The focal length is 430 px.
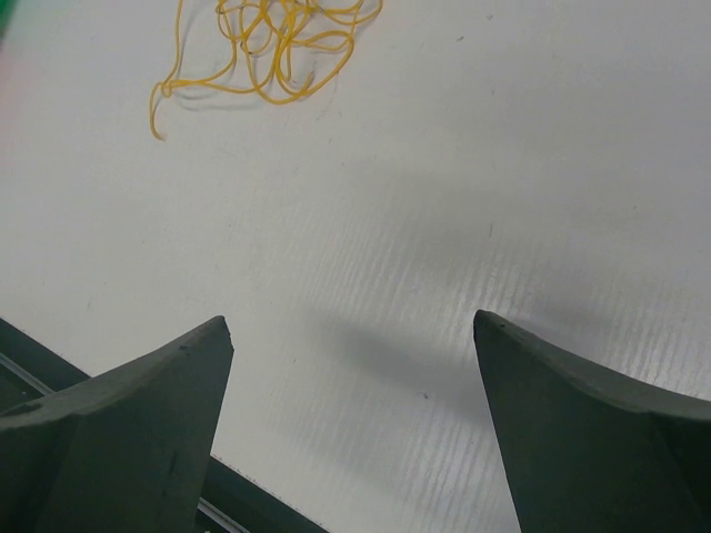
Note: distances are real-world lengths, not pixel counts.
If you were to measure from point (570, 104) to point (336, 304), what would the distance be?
145 mm

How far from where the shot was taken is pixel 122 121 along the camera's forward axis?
315mm

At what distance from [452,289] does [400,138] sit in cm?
8.3

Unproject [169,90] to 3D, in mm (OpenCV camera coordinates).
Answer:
(-130, -127, 299)

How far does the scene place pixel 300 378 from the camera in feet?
0.754

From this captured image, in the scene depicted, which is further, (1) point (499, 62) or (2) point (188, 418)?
(1) point (499, 62)

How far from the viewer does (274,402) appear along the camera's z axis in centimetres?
23.4

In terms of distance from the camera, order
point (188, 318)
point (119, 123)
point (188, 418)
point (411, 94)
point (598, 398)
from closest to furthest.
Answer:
point (598, 398)
point (188, 418)
point (411, 94)
point (188, 318)
point (119, 123)

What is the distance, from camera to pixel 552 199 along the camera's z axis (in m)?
0.191

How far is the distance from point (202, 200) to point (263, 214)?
0.049 meters

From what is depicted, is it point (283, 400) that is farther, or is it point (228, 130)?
point (228, 130)

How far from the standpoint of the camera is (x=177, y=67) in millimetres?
299

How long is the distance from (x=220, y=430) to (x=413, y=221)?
160 mm

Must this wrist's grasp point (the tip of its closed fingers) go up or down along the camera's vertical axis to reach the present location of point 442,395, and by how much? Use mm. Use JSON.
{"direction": "down", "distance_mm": 39}

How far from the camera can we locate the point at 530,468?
0.341ft

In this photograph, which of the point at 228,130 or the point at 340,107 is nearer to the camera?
the point at 340,107

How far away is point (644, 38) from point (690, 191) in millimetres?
71

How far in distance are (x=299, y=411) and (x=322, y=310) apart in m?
0.054

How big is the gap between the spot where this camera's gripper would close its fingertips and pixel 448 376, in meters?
0.073

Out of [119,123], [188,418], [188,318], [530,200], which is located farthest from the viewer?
[119,123]

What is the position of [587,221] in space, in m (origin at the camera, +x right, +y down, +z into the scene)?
(0.099, -0.022, 0.184)

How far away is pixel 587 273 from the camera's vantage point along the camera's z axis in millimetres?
182

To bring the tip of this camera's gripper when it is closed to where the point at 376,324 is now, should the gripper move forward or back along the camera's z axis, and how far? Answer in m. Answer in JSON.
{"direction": "forward", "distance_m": 0.068}

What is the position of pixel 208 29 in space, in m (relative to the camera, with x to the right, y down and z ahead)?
(-0.101, -0.165, 0.292)

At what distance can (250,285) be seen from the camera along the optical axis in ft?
0.821

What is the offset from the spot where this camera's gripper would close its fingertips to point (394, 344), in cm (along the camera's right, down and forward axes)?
(2.0, 1.8, 6.2)

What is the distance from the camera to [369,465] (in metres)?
0.209
